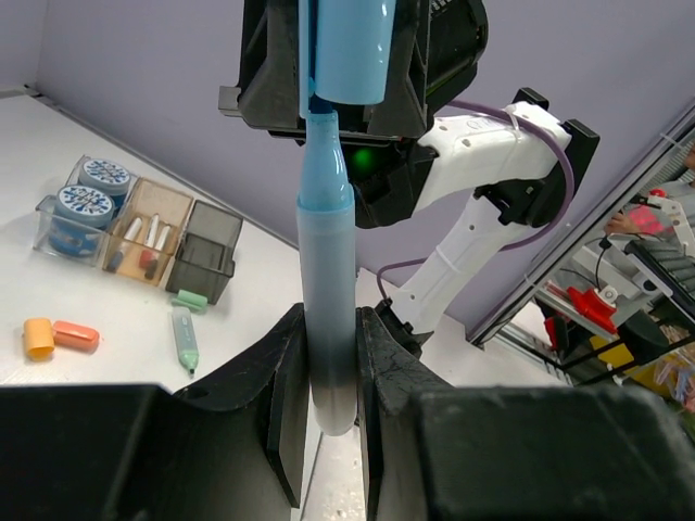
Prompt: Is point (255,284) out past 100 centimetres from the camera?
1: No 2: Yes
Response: 1

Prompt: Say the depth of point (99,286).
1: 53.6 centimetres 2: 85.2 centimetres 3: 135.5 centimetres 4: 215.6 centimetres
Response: 1

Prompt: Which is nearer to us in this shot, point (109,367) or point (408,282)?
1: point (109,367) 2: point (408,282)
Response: 1

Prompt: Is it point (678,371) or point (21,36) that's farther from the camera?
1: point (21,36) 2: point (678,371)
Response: 2

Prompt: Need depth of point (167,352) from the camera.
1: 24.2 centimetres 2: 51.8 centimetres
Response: 2

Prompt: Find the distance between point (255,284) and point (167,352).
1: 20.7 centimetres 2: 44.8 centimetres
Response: 1

